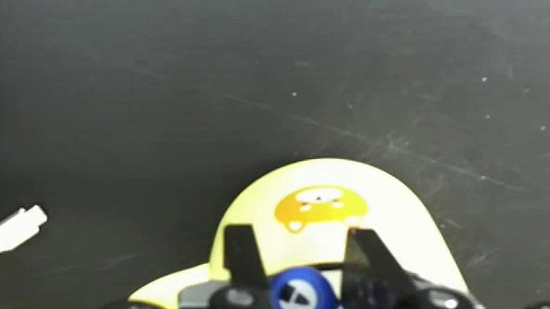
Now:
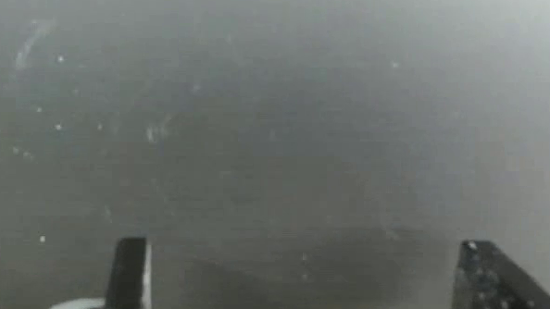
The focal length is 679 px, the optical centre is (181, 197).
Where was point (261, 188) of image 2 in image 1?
out of view
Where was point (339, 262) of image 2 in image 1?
out of view
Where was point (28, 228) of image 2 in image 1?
out of view
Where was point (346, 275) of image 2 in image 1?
out of view
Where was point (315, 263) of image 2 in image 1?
out of view
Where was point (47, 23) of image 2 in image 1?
out of view
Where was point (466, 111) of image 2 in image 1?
out of view
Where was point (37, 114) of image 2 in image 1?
out of view
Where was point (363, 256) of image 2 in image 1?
out of view
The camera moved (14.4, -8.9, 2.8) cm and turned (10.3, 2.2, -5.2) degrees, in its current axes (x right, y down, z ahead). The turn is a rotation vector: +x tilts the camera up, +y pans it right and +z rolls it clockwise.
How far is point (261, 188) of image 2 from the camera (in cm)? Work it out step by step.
Match in image 1: out of view, so can't triangulate
Depth by eye ~ 17.9 cm
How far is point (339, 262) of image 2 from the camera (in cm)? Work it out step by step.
Match in image 1: out of view, so can't triangulate
Depth by eye ~ 18.2 cm
